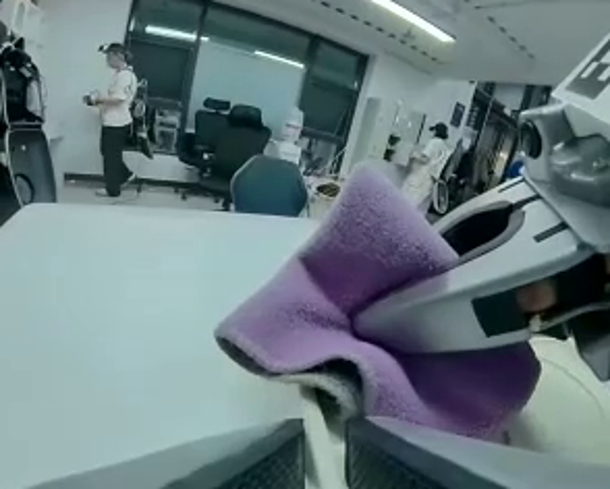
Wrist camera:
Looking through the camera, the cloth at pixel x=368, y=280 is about 0.14 metres away.
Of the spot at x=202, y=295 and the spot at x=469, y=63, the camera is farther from the spot at x=469, y=63.
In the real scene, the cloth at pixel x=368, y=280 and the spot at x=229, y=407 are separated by 0.15 metres, point to point.
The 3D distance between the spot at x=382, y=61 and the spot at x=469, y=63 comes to 1.38 metres.
